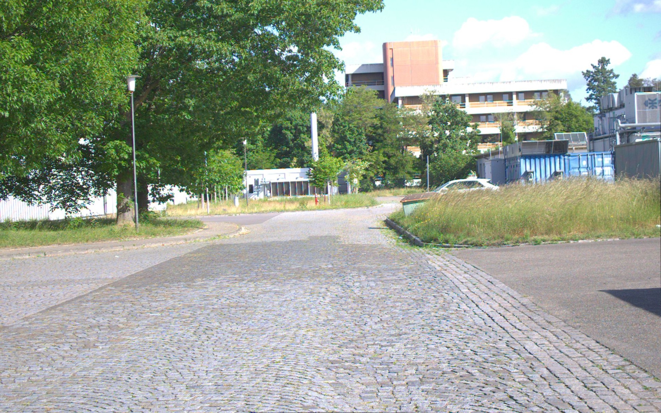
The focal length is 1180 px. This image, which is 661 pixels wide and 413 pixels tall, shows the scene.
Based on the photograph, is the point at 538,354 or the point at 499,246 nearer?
the point at 538,354

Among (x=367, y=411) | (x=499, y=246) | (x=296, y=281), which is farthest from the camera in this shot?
(x=499, y=246)

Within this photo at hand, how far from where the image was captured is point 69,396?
29.0 feet

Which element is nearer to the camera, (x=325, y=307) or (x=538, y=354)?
(x=538, y=354)

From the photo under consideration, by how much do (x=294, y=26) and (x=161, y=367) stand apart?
34169mm

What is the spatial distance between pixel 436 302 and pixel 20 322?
205 inches

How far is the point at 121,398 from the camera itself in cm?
868

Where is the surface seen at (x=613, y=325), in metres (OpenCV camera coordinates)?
(2.93, 1.26, 12.11)

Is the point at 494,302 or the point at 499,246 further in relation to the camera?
the point at 499,246

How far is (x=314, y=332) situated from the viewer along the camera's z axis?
490 inches

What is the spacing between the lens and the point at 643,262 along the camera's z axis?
19775 millimetres

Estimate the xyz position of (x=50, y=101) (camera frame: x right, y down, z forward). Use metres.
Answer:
(-7.01, -2.53, 29.76)

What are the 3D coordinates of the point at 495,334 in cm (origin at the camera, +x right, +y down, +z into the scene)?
(169, 133, 1193)

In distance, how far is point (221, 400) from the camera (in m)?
8.43

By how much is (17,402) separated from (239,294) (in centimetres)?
809

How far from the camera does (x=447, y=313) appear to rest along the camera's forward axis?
551 inches

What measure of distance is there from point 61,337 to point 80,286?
7.30m

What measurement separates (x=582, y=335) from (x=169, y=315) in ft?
17.0

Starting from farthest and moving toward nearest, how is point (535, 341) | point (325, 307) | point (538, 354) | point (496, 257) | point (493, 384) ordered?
point (496, 257), point (325, 307), point (535, 341), point (538, 354), point (493, 384)

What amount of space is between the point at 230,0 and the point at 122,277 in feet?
94.1

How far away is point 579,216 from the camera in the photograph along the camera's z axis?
90.5ft

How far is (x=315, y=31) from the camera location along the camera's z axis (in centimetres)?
4354

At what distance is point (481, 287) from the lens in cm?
1728
